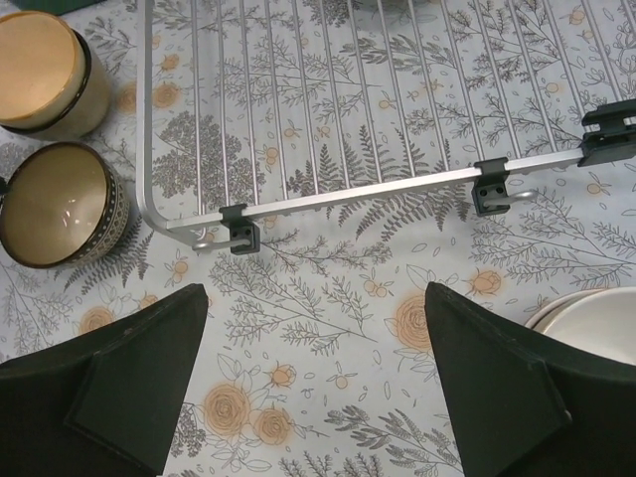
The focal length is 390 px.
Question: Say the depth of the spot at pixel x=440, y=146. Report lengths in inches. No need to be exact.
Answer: 13 in

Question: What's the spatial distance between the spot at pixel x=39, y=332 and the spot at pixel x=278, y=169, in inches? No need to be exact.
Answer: 11 in

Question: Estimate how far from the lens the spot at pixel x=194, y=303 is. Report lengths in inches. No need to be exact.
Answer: 5 in

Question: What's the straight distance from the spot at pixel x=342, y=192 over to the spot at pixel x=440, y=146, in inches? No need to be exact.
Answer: 4 in

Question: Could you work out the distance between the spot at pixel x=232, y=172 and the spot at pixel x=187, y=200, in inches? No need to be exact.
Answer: 2 in

